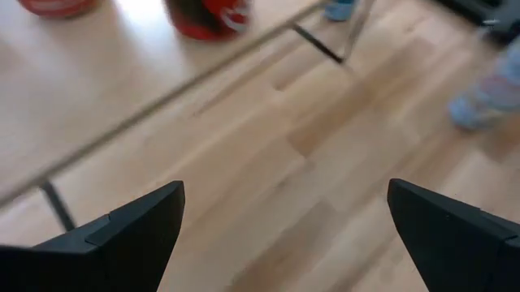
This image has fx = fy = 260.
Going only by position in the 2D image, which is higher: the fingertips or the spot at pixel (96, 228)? The fingertips are higher in the 2D image.
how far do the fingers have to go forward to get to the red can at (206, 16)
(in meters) Approximately 0.099 meters.
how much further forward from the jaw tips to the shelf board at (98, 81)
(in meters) Approx. 0.093 meters.
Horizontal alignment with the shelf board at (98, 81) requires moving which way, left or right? Confirmed: left.
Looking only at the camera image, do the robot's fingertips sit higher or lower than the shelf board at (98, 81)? In the camera image, the robot's fingertips appear lower than the shelf board at (98, 81).
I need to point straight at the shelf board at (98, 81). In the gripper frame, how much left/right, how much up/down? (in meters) Move the gripper 0.126 meters to the left and 0.037 meters up.
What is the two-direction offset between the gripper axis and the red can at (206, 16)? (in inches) The alignment correction needed for the red can at (206, 16) in the end effector's frame is 1.9 inches to the left and 3.1 inches up.
